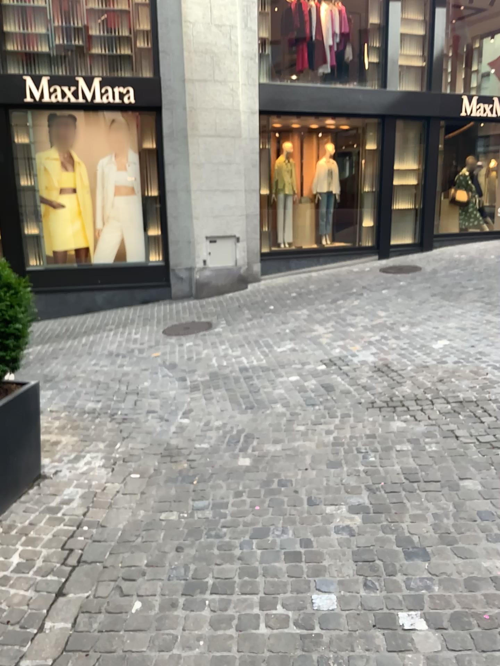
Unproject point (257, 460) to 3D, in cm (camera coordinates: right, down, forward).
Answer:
(6, 84, 348)

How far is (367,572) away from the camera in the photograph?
2.28m

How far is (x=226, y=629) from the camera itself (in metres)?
2.05

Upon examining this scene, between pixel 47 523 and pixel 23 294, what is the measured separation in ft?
3.95

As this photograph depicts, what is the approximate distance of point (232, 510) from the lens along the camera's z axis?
2891 mm

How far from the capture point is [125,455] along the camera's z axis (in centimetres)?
369

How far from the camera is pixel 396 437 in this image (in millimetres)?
3633

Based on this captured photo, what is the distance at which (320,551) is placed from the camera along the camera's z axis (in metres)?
2.46

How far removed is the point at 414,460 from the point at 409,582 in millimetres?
1152

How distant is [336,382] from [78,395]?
7.39 ft

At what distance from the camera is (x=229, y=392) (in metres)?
4.87

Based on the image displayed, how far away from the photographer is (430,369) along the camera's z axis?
491 centimetres

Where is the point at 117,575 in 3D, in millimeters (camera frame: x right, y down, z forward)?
(-574, 1088, 2426)

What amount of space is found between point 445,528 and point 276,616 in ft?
3.09

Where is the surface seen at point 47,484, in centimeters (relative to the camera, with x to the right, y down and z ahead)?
(-117, 92, 323)

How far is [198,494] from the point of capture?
310cm

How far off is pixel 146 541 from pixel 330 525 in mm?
888
